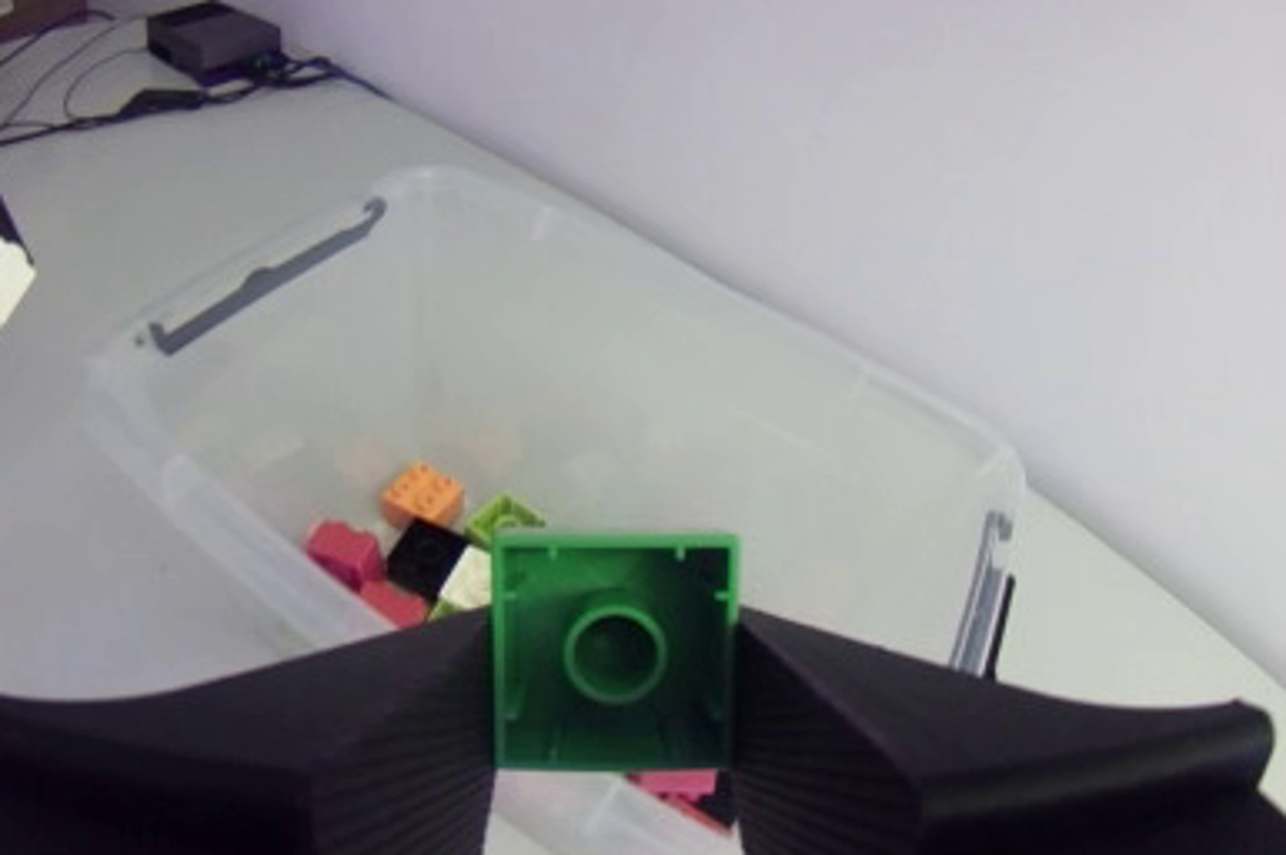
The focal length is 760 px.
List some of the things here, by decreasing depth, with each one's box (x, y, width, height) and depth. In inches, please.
1. orange toy brick: [381, 464, 83, 64]; 15.0 in
2. black toy brick: [384, 518, 87, 83]; 13.8 in
3. red toy brick: [304, 521, 80, 70]; 13.1 in
4. clear plastic bin: [90, 167, 932, 504]; 13.0 in
5. red toy brick: [357, 581, 74, 47]; 12.7 in
6. red toy brick: [631, 768, 87, 34]; 10.7 in

